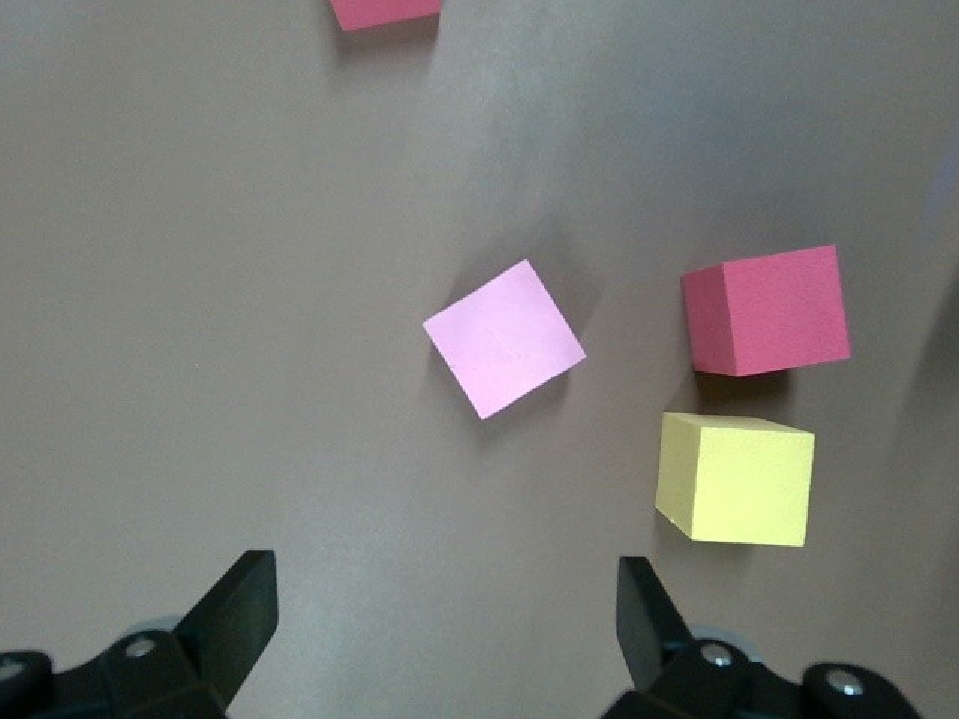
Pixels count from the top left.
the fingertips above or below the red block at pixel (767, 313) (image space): below
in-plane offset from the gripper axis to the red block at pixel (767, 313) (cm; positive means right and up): (16, 8)
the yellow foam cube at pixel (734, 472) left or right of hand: right
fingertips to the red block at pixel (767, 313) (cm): 22
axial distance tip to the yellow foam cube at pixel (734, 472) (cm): 13
